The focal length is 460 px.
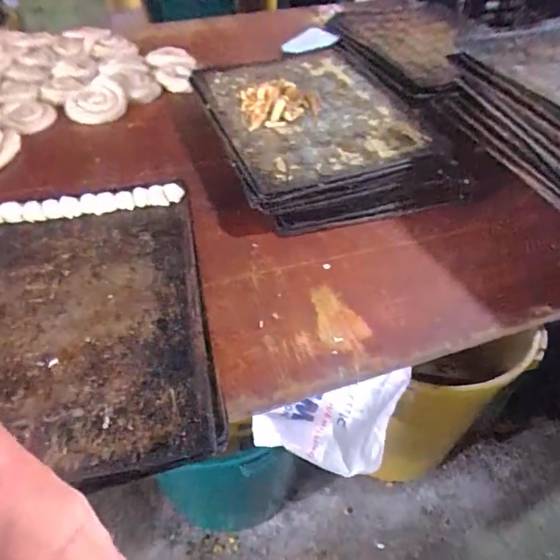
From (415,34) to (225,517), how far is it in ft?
4.34

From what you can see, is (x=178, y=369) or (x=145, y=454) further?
(x=178, y=369)

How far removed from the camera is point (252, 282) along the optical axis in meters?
0.63

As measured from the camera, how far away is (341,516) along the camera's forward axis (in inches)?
45.52

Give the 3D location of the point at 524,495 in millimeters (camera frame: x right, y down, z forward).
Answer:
(632, 559, 1186)

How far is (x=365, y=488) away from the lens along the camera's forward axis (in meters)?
1.19

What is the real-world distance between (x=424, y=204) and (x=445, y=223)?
1.69 inches

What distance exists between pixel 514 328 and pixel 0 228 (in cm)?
71.2

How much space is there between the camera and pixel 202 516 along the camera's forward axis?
3.687 feet

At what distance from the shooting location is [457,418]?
2.888ft

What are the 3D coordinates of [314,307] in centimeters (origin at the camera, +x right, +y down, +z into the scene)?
(4.4, 3.5, 59.4)

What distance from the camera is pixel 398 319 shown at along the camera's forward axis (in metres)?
0.58

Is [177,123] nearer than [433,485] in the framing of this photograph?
Yes

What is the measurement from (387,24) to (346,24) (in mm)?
115

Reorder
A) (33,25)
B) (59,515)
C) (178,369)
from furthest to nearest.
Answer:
(33,25), (178,369), (59,515)

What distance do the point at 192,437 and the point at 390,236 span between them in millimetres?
410

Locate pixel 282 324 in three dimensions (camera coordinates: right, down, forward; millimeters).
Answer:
(3, 56, 575)

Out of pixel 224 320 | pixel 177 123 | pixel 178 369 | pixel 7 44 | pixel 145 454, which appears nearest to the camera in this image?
pixel 145 454

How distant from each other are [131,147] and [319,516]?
992 mm

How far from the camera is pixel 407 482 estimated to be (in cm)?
120.7

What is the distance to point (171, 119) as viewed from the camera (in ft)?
3.10

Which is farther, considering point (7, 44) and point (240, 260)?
point (7, 44)

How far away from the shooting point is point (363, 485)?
1.19 meters
